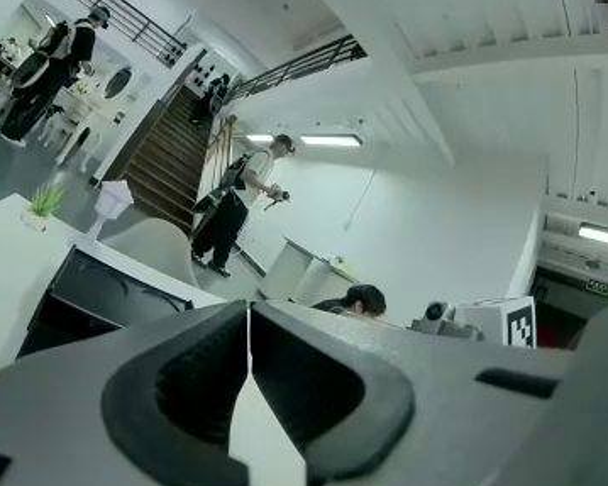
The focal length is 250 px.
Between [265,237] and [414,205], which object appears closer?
[414,205]

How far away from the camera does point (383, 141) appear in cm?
340.1

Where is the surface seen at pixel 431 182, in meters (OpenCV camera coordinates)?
(1.442, -0.622, 2.795)

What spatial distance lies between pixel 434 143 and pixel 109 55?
268.39 inches

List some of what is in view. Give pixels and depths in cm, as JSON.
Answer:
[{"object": "box", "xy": [104, 288], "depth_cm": 30.5}]

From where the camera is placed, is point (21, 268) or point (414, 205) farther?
point (414, 205)

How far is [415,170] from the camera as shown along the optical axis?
9.711ft

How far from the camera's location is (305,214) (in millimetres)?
3851

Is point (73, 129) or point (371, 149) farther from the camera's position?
point (371, 149)

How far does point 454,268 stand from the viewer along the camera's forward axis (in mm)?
2379

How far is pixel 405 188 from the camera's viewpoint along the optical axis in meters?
2.982

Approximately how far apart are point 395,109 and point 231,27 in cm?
528.7

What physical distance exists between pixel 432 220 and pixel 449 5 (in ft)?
6.426

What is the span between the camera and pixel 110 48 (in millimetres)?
3582

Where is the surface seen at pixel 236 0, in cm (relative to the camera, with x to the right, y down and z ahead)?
(-137.0, -589.4, 433.7)

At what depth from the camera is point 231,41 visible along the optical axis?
5.082 meters

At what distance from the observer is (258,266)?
13.299ft

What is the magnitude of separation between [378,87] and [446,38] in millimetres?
936
